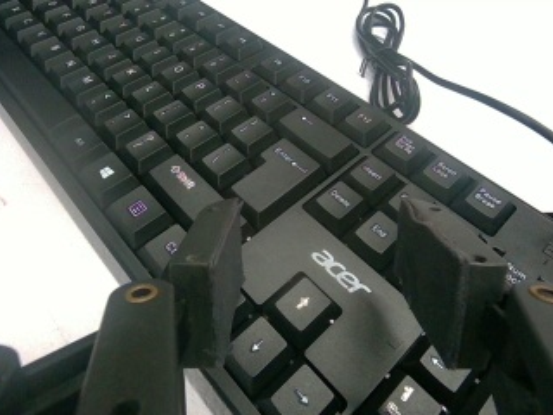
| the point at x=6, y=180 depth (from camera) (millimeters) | 173 |
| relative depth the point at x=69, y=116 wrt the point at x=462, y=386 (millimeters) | 67 |
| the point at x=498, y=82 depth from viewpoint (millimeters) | 222 |
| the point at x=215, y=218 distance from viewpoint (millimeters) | 90 |
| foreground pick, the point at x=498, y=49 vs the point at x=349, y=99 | point at x=349, y=99 |
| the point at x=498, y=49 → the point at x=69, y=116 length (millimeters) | 259 |
